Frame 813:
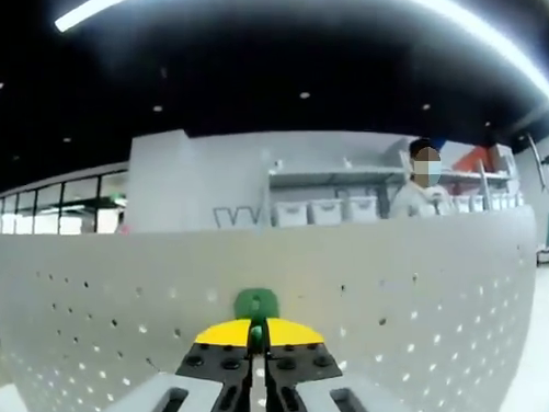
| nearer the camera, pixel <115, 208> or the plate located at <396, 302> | plate located at <396, 302> |
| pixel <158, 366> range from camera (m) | 0.1 |
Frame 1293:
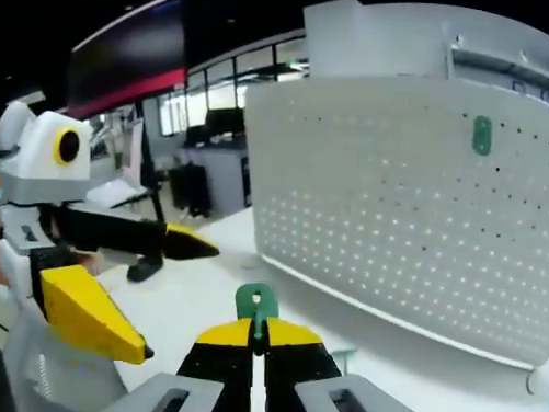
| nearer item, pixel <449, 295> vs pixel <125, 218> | pixel <125, 218> |
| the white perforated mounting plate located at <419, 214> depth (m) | 0.3 |
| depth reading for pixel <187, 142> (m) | 2.8 |
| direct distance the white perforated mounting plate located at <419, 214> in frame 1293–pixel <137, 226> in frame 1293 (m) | 0.3 |
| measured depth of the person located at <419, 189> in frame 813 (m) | 1.2 |
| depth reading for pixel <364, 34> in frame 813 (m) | 1.5 |
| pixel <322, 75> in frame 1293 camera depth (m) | 2.4 |
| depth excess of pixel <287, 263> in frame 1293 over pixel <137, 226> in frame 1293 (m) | 0.3 |
